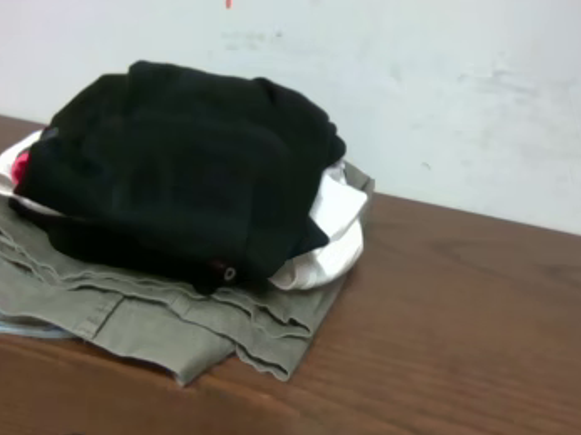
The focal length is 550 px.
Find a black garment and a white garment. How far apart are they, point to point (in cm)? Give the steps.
Black garment: at (183, 154), depth ≈ 34.9 cm
White garment: at (317, 268), depth ≈ 37.6 cm
Gap in the image plane ≈ 11.2 cm
Depth gap = 37.6 − 34.9 = 2.7 cm
Total distance = √(gap in the image plane² + depth gap²) = √(11.2² + 2.7²) = 11.5 cm
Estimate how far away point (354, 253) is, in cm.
41.4
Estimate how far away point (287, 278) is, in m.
0.36
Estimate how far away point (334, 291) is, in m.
0.42
